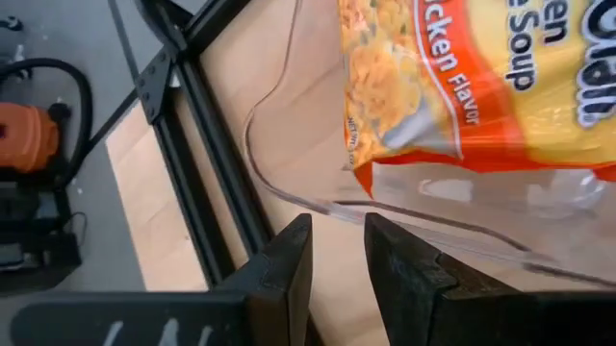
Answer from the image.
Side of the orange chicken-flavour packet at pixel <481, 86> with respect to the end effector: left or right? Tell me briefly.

Right, judging by the image.

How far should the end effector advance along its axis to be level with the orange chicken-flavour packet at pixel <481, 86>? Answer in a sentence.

I'd say 2.5 centimeters.

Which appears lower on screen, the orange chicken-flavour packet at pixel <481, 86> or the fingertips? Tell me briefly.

In the photo, the fingertips appear lower than the orange chicken-flavour packet at pixel <481, 86>.

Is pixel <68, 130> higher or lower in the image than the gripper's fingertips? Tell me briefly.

Pixel <68, 130> is higher in the image.

